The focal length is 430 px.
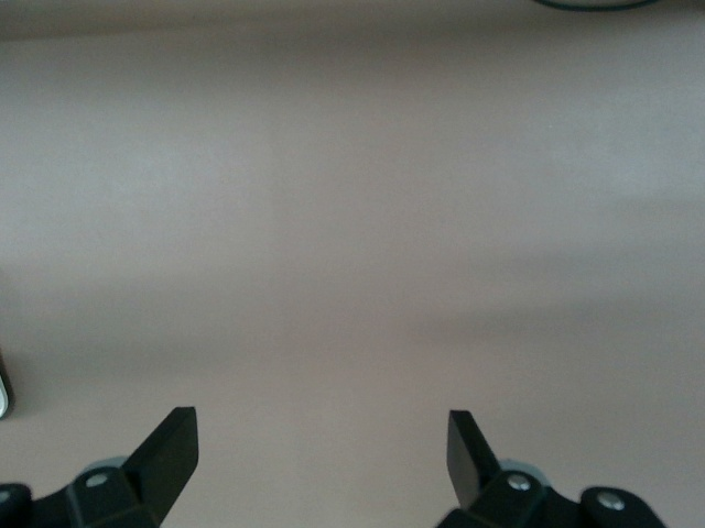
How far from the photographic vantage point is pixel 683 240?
0.543 meters

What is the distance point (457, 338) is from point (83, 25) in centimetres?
61.3

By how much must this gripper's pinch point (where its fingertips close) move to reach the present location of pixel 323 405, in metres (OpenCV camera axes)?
(-0.033, 0.133, 0.423)

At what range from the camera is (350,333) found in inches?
22.44

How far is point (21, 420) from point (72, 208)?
0.316m

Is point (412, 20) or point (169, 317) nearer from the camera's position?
point (412, 20)

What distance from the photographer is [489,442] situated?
0.592 m

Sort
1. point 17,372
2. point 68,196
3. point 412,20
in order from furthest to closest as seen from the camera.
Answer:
point 17,372
point 68,196
point 412,20

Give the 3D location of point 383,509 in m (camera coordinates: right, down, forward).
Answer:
(0.041, 0.353, 0.612)

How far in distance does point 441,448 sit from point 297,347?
0.247 m

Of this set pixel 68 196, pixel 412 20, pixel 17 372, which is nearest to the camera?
pixel 412 20

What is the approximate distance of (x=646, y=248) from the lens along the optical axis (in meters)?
0.546

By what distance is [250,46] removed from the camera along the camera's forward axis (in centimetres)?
51.7

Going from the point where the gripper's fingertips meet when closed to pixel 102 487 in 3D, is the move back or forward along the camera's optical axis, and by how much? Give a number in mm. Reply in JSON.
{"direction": "back", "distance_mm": 61}

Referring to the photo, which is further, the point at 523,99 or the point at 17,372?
the point at 17,372

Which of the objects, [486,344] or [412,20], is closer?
[412,20]

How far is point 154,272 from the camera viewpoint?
56.2cm

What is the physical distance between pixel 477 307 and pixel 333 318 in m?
0.191

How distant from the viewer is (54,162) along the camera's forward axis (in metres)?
0.542

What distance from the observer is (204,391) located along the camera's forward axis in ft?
1.925

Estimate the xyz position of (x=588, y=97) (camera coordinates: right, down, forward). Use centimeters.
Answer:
(28.6, -20.7, 51.8)

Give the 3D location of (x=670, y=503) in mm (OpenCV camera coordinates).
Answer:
(449, 339, 603)

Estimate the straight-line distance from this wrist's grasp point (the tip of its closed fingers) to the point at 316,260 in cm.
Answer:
39.9

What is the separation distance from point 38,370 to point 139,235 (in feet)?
0.806

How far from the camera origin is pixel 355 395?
0.584 m

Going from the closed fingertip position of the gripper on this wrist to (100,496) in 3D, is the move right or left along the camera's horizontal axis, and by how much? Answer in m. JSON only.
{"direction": "left", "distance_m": 0.049}

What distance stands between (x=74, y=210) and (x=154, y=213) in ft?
0.351
